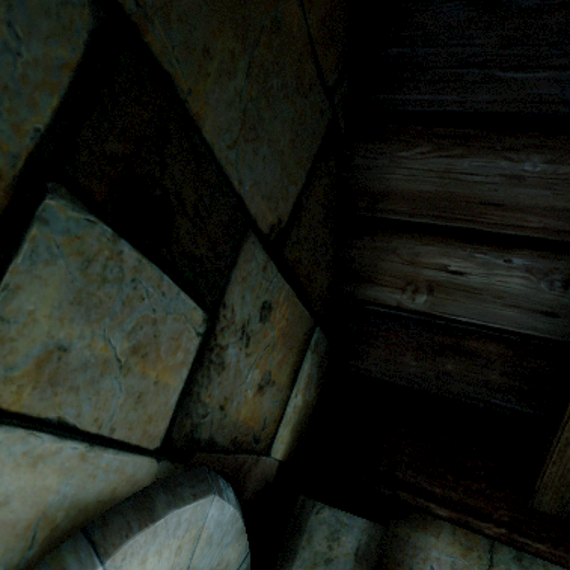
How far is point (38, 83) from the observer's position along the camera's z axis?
0.58m

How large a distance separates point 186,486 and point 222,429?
182mm

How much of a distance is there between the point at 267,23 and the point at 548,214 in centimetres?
82

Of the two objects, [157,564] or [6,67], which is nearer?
[6,67]

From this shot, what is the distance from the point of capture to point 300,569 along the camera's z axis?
1.33m

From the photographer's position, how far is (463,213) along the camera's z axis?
1.39 m

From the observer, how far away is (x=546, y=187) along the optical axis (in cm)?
129

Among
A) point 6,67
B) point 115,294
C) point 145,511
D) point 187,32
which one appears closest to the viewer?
point 6,67

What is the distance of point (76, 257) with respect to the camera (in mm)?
664

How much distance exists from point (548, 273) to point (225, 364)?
885mm

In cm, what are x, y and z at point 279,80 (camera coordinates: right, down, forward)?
(-2, -41, 109)

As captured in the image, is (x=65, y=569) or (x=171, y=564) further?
(x=171, y=564)

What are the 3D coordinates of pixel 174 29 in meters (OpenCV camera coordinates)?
(-0.17, -0.37, 0.78)

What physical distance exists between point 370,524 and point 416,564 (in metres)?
0.23

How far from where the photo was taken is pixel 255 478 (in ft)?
4.55

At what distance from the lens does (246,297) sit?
1.13 meters

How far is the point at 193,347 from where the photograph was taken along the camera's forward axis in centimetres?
97

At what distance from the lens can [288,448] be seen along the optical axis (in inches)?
62.8

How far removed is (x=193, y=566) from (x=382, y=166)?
1167mm

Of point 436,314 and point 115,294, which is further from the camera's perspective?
point 436,314

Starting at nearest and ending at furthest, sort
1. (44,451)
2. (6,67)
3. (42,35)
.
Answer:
(6,67)
(42,35)
(44,451)

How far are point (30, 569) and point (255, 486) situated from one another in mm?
820

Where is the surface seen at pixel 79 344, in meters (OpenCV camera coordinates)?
(-0.31, 0.09, 0.69)
